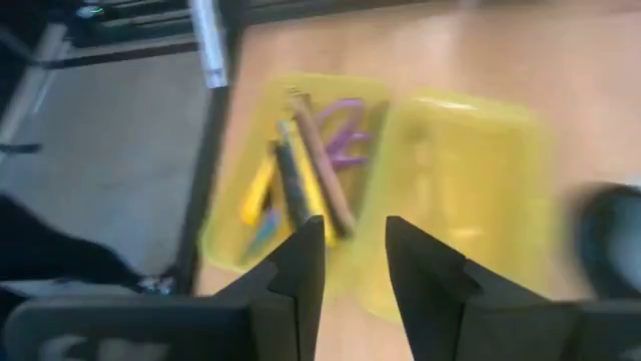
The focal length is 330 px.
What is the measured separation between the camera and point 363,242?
290 millimetres

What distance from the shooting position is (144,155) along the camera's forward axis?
4.532 feet

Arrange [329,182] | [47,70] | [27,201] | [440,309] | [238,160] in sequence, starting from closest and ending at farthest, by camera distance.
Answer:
[440,309], [329,182], [238,160], [27,201], [47,70]

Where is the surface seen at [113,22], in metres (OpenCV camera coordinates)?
(-0.296, -0.225, 0.460)

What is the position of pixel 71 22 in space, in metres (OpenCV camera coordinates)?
(-0.349, -0.220, 0.449)

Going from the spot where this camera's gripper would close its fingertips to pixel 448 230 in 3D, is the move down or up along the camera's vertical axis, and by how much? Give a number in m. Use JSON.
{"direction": "down", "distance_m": 0.026}

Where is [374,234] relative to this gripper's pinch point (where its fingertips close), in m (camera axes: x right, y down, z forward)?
(0.039, 0.031, 0.182)

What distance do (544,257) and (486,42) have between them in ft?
0.76

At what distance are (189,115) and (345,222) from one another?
1283 millimetres

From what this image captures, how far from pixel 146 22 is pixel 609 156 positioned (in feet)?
1.87

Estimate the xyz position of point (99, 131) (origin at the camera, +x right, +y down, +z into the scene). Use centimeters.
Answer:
(-103.1, -22.0, 149.9)

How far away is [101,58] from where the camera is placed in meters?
1.71

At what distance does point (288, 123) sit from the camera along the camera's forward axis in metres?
0.33

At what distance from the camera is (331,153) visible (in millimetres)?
322

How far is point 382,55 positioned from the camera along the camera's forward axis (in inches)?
14.56

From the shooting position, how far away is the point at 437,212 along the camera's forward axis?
28.8cm

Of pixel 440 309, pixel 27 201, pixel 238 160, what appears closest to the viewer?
pixel 440 309

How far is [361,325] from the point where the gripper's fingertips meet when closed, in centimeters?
18.6

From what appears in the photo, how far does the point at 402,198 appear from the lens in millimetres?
299

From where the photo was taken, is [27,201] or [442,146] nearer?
[442,146]

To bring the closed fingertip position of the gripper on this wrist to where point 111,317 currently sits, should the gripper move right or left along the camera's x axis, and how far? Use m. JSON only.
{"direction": "left", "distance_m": 0.033}

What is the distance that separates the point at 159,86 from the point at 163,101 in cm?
10.3

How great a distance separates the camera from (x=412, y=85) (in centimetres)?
34.6

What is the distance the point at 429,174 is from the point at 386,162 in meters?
0.04

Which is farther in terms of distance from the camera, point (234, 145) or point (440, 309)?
point (234, 145)

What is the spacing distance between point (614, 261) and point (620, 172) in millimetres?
80
